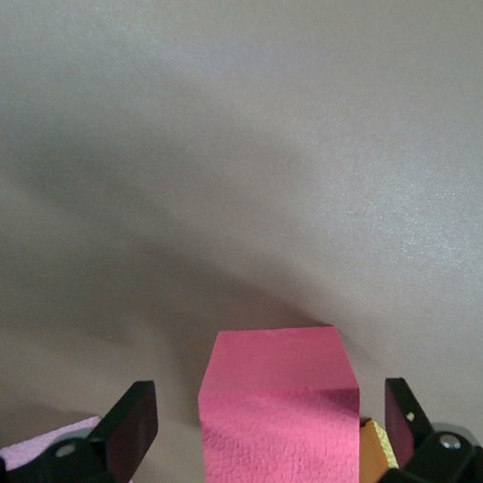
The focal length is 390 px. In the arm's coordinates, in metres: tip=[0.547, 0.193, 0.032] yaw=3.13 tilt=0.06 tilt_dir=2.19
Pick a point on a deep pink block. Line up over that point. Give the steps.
Deep pink block: pixel (280, 392)
Where the gripper would land: (271, 384)
Offset right in the image ~ 0.004 m
Offset up in the image ~ 0.009 m (measured in the arm's xy plane; from this camera angle, the point appears below the landing spot)
Image right, in the arm's axes = (cos(yaw), sin(yaw)) = (cos(3.13), sin(3.13)) = (-1.000, 0.012)
Image up, in the arm's axes = (-sin(yaw), cos(yaw)) = (-0.012, -1.000)
Move = offset right * image right + offset up * image up = 0.004 * (-1.000, 0.012) + 0.009 * (-0.012, -1.000) = (-0.004, -0.009) m
Target = tip + move = (0.547, 0.193) + (-0.004, -0.009) = (0.543, 0.184) m
Length of the move = sqrt((-0.004)**2 + (-0.009)**2) = 0.010 m
Lined up before moving (within 0.02 m)? 0.010 < 0.02, so yes
